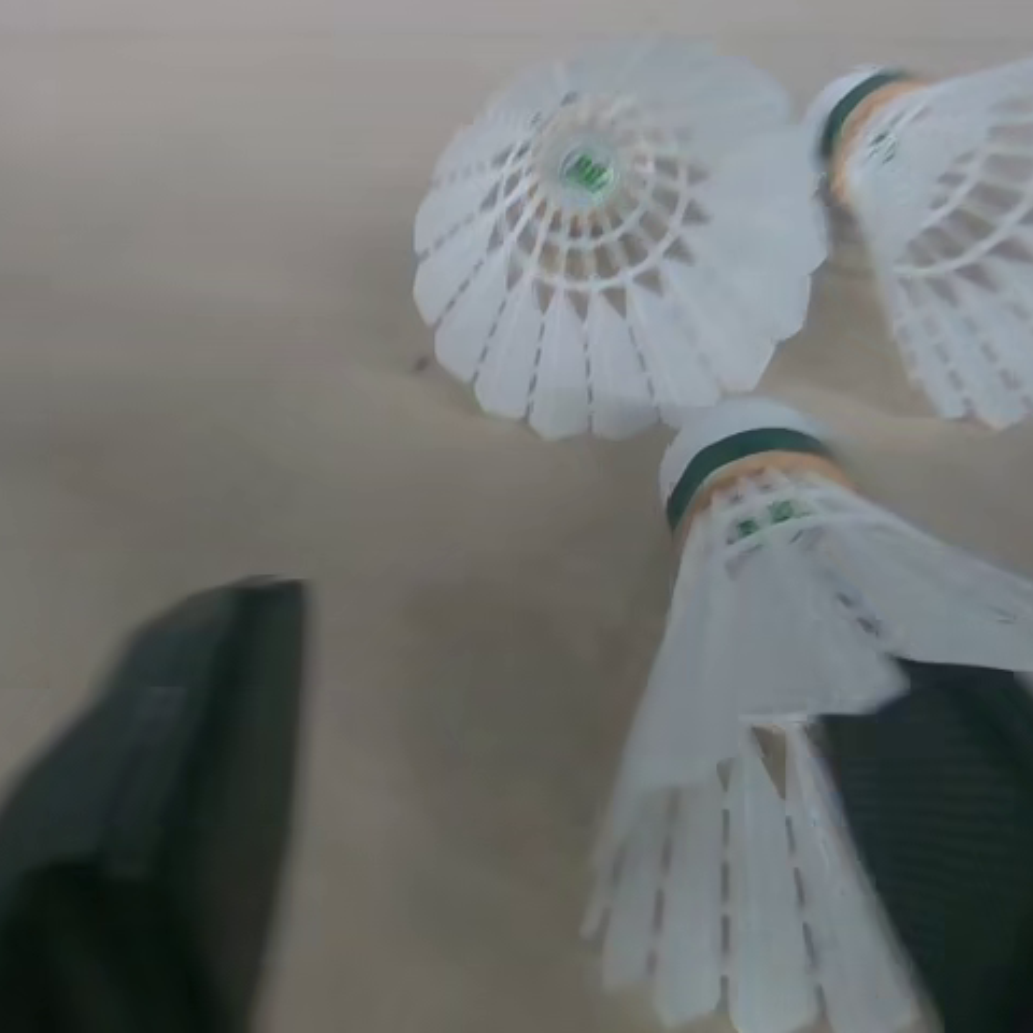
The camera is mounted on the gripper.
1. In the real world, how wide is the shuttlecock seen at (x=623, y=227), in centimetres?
About 7.1 cm.
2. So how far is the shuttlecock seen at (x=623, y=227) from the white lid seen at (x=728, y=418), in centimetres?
Somewhere around 4.5 cm.
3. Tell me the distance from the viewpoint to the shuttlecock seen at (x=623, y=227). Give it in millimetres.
Depth: 151 mm.
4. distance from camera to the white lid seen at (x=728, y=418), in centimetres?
It's 13.0 cm away.
